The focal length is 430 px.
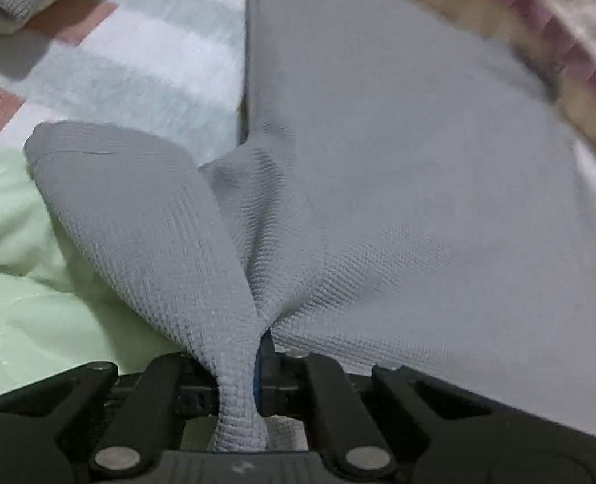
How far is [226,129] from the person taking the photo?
0.948ft

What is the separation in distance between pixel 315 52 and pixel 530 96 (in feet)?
1.345

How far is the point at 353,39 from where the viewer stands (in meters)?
0.414

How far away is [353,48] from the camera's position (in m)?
0.405

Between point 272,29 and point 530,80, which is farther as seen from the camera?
point 530,80

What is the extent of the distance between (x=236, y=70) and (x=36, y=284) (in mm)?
225

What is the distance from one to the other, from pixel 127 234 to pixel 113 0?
0.272 meters

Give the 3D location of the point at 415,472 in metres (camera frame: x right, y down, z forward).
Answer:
(0.020, 0.037, 0.061)

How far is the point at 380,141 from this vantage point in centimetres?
34.8

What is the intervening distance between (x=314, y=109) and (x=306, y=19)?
13.5cm

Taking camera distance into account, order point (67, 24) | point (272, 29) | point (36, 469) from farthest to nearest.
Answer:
point (272, 29) > point (67, 24) > point (36, 469)

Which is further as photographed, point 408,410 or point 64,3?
point 64,3

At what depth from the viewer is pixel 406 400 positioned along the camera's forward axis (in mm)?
84

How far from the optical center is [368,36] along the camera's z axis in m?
0.431

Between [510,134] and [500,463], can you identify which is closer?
[500,463]

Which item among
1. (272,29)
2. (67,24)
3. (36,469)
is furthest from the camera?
(272,29)

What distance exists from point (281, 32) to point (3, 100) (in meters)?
0.250

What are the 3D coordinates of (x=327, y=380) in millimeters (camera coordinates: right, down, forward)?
(7, 31, 94)

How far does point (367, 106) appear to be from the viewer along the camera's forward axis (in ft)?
1.201

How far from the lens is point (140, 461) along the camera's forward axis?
0.060 meters

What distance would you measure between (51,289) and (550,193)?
517mm

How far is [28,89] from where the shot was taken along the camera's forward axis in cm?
23.3

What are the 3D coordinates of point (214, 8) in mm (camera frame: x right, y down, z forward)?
(-69, -213, 345)
